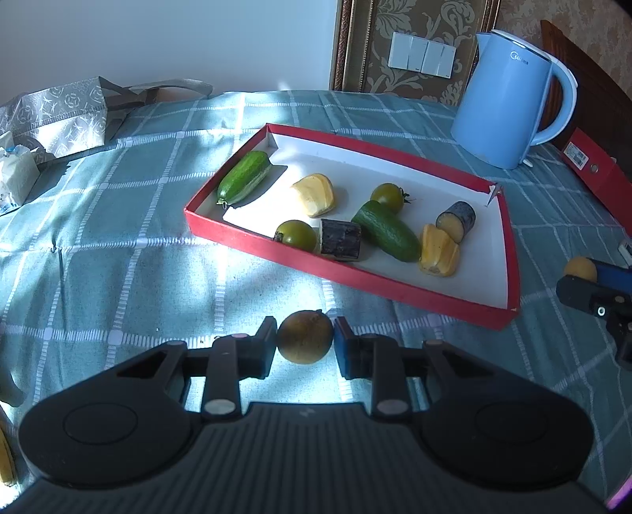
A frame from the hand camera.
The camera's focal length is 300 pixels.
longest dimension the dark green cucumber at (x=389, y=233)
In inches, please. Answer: 2.8 inches
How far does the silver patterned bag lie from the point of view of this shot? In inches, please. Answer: 13.1 inches
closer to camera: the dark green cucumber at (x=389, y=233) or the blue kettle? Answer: the dark green cucumber
